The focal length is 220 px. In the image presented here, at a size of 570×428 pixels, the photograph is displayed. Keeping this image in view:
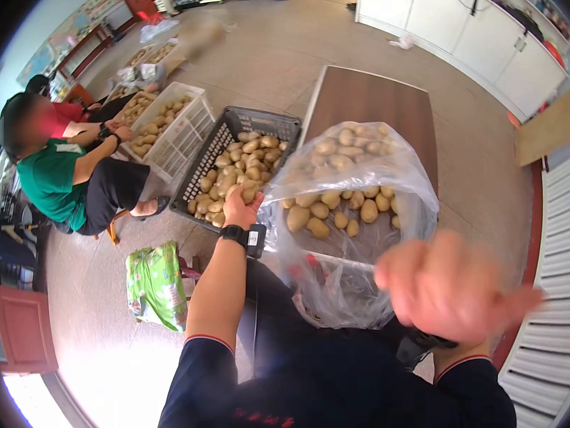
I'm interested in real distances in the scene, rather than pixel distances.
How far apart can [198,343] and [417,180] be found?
0.615m

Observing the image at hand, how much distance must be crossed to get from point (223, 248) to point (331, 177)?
35.3 centimetres

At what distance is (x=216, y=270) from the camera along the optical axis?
0.395 m

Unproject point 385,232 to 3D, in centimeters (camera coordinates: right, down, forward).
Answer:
(31.9, 5.8, 64.2)

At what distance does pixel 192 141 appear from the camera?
1.069 m

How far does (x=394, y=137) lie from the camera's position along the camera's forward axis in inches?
23.99

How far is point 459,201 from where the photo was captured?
95.2cm

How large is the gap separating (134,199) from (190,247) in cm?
35.9

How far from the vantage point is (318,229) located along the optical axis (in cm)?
62.4

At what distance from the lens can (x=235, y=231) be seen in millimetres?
456

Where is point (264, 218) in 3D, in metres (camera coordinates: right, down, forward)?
(-0.061, 0.012, 0.665)

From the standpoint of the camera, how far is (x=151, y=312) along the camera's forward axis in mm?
678

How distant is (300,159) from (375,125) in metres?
0.281

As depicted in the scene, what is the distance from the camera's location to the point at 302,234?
2.215ft

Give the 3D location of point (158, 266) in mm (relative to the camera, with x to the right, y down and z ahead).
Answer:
(-483, 195, 714)

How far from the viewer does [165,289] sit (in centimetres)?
69.1
